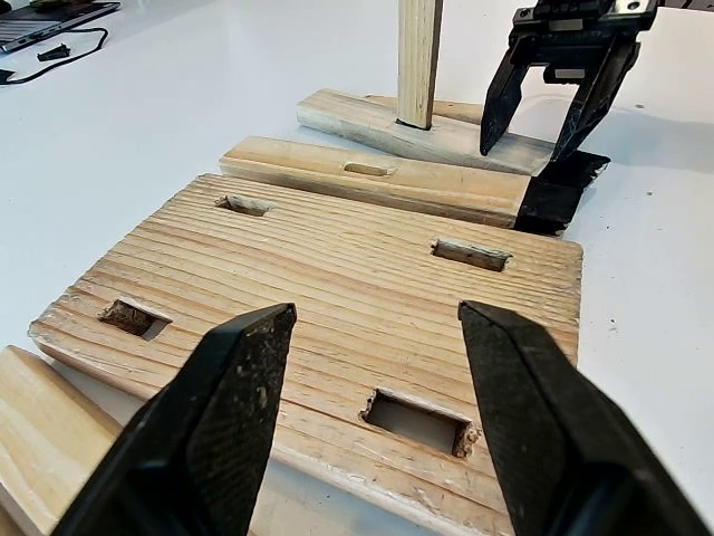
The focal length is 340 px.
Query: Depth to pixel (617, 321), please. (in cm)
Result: about 17.5 centimetres
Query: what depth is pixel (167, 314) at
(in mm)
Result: about 160 millimetres
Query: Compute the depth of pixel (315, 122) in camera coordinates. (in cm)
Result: about 29.8 centimetres
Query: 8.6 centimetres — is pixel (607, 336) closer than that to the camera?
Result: no
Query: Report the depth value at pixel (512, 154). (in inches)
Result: about 9.5 inches
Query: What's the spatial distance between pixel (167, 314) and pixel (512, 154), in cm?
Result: about 23.9 centimetres
